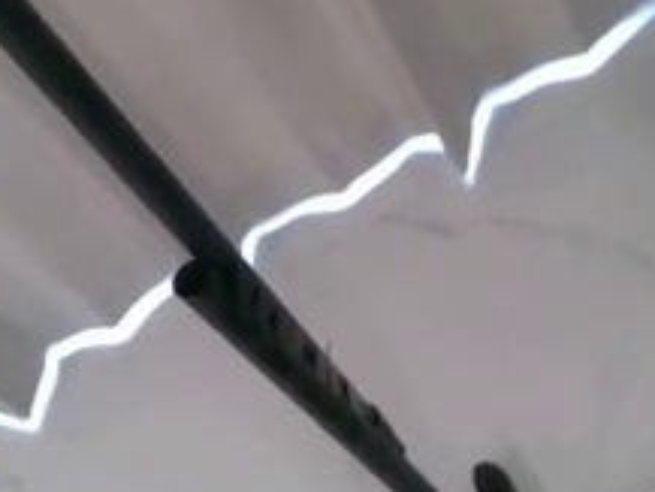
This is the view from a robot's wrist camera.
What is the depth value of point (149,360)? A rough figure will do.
1.5 m

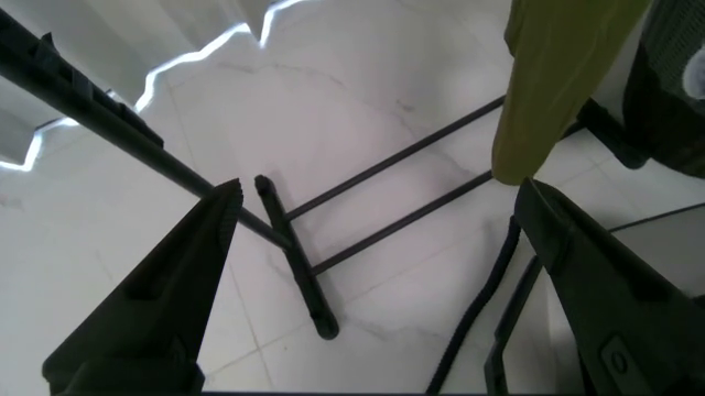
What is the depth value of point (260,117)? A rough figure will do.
1.0 m

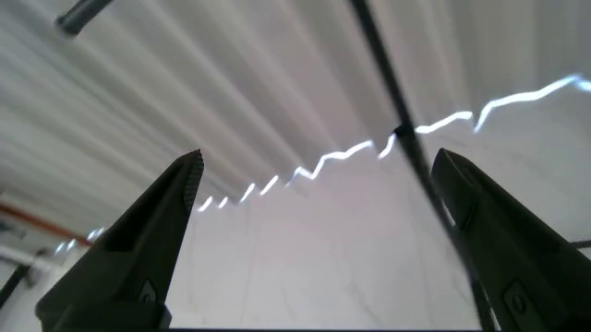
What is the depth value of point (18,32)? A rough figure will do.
1.1 m

